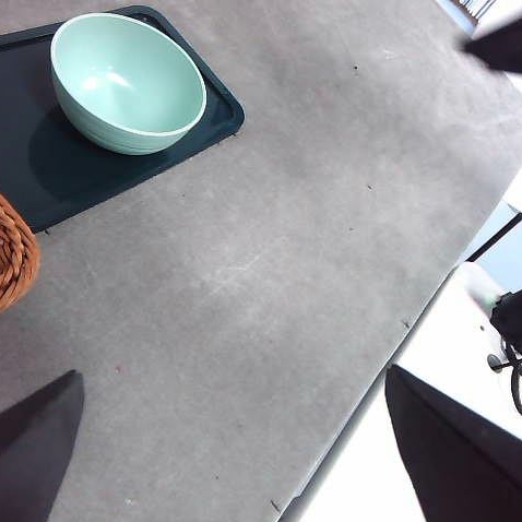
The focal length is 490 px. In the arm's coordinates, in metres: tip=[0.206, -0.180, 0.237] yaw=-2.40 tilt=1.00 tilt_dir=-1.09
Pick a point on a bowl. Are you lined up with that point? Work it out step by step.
Bowl: at (130, 87)
Spot straight below the gripper: (96, 507)
Offset right in the image: about -0.027 m, ignoring height (the point only appears right of the landing spot because of the viewpoint)
Offset up in the image: about 0.334 m
Image right, in the arm's axes = (cos(yaw), sin(yaw)) = (cos(-2.40), sin(-2.40)) = (-0.737, -0.675)
Image up, in the arm's axes = (-sin(yaw), cos(yaw)) = (0.675, -0.737)
Move = offset right * image right + offset up * image up = -0.027 * (-0.737, -0.675) + 0.334 * (0.675, -0.737) = (0.245, -0.228) m
New position = tip + move = (0.206, -0.180) + (0.245, -0.228) = (0.451, -0.408) m
Length of the move = sqrt(0.245^2 + (-0.228)^2) = 0.335 m
Lined up (within 0.02 m)? 0.335 >= 0.02, so no
